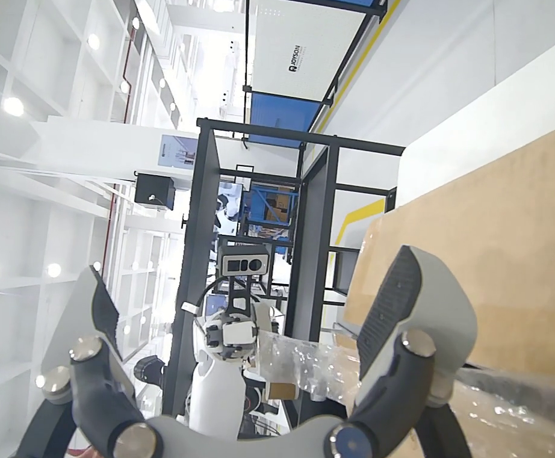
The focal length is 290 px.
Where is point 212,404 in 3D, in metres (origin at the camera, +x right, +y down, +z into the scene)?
(-0.097, 0.265, 0.426)

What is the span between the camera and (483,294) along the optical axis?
15.6 centimetres

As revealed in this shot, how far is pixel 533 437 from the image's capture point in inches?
4.59

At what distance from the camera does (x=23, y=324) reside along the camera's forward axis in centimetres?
379.7

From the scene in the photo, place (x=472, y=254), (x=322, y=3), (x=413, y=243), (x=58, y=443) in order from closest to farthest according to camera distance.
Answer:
(x=58, y=443) → (x=472, y=254) → (x=413, y=243) → (x=322, y=3)

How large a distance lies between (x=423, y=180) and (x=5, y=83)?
4.586m

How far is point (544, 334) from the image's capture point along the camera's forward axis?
11.8cm

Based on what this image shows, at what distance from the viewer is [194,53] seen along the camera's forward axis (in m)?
5.170

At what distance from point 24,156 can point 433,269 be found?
4.470 m

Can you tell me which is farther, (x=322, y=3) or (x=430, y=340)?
(x=322, y=3)

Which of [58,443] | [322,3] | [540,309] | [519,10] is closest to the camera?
[58,443]

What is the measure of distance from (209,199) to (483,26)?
1412 mm

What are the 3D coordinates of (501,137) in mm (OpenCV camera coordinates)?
(281, -113, 368)

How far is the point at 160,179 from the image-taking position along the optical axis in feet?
11.128

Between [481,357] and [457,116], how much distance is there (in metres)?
0.429

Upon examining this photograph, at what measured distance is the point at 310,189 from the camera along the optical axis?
96.4 cm

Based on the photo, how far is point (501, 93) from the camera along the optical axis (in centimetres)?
37.6

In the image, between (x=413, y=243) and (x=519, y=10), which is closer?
(x=413, y=243)

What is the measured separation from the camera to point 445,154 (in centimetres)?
47.7

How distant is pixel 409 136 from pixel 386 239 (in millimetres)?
1653

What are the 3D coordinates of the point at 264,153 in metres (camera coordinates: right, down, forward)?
(-0.178, -0.979, 3.945)

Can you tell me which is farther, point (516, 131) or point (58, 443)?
point (516, 131)

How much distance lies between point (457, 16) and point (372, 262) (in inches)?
68.69
